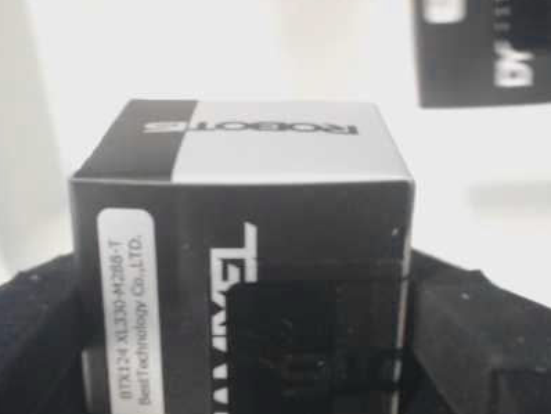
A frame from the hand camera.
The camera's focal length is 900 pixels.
**Question:** The surface at 226,252 to the surface at 338,375, how far? Round it.
**Answer:** 1 in.

**Question:** What's the range from the camera to the surface at 294,263? Round it.
**Answer:** 5 in.

**Question:** What's the range from the camera to the surface at 267,212? Round it.
**Answer:** 5 in.

**Question:** Does the surface at 200,256 appear deeper in the image than the surface at 6,24?
**Answer:** Nope.

